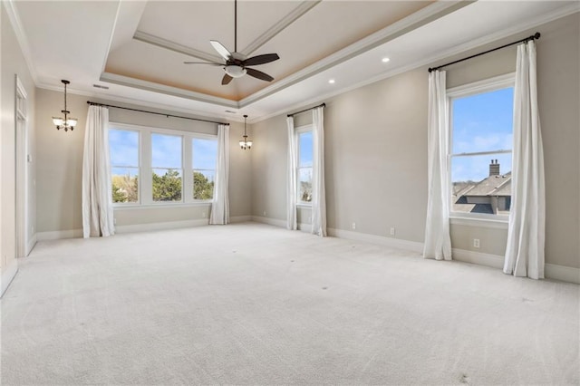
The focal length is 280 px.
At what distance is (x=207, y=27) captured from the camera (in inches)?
204

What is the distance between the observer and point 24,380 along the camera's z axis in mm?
1704

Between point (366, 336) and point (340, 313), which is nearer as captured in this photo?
point (366, 336)

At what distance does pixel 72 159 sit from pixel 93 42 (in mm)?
3219

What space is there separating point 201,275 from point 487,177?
439 centimetres

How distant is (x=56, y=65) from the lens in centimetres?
498

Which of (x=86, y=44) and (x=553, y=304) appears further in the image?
(x=86, y=44)

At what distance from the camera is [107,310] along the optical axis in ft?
8.74

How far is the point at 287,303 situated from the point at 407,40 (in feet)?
13.3

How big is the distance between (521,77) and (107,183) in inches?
311

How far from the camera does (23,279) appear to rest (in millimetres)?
3469

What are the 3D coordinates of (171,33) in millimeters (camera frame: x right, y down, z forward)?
(-2244, -3034, 5359)

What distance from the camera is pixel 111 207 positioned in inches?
259

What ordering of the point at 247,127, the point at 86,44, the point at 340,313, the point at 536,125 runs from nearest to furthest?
the point at 340,313
the point at 536,125
the point at 86,44
the point at 247,127

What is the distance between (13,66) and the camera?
374 cm

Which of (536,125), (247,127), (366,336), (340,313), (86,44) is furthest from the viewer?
(247,127)

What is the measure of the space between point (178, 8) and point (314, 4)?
227 centimetres

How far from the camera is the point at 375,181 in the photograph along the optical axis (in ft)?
18.4

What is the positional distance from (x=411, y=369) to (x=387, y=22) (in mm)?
4521

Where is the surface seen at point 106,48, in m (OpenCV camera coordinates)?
(-2.86, -2.26, 4.41)

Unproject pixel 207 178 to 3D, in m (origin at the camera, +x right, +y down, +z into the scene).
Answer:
(-2.47, -0.42, 8.42)

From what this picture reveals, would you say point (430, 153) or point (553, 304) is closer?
point (553, 304)

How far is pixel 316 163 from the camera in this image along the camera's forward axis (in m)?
6.66
